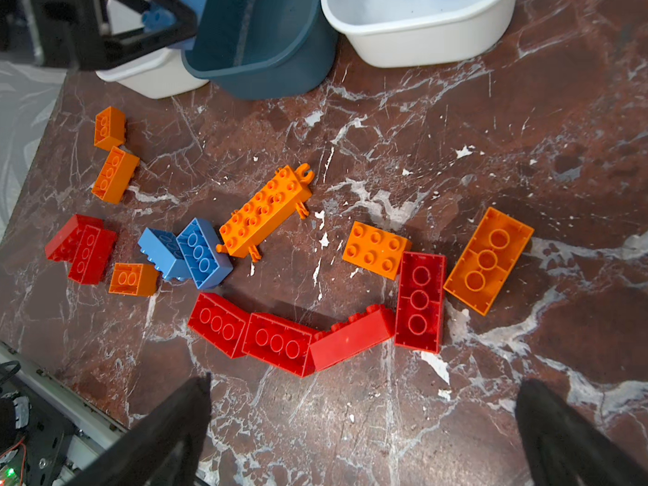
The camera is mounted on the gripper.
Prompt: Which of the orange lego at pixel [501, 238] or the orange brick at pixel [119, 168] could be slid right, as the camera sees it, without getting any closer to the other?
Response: the orange lego

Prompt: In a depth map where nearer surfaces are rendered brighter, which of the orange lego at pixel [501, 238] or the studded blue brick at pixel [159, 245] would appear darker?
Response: the studded blue brick

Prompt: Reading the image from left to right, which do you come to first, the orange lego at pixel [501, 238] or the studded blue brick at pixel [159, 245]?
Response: the studded blue brick

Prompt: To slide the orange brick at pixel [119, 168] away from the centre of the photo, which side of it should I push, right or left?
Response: right

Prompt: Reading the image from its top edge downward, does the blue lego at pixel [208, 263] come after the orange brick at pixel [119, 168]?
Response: yes

